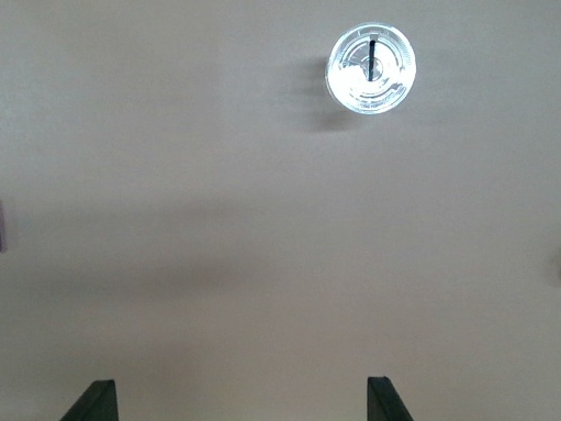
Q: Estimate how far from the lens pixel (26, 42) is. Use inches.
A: ~23.5in
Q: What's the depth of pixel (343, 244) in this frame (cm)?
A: ~65.6cm
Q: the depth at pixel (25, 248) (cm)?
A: ~64.8cm
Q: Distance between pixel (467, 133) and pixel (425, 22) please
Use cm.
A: ~16.7cm
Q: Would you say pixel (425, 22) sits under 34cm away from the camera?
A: No
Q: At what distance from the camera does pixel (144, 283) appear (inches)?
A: ~26.0in
